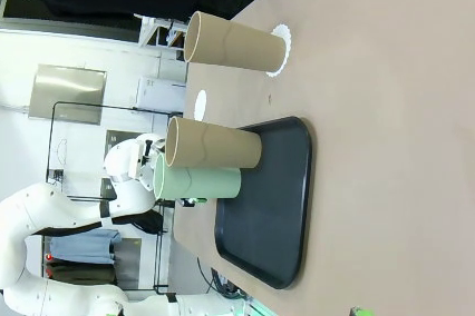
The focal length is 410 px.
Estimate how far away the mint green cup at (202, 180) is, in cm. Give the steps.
Real size ≈ 16.8 cm
Edge pixels: (153, 175), (240, 184)
Size in the image = sqrt((240 - 153)^2 + (184 - 175)^2) = 87 px
Distance from the camera = focal length * real size / size in the image = 410 * 16.8 / 87 = 79.2 cm
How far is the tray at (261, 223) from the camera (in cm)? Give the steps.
Real size ≈ 26.4 cm
Edge pixels: (255, 276), (270, 121)
Size in the image = sqrt((270 - 255)^2 + (276 - 121)^2) = 156 px
Distance from the camera = focal length * real size / size in the image = 410 * 26.4 / 156 = 69.4 cm
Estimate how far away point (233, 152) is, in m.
0.685
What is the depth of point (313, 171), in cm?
55.7
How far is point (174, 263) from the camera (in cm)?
446.8
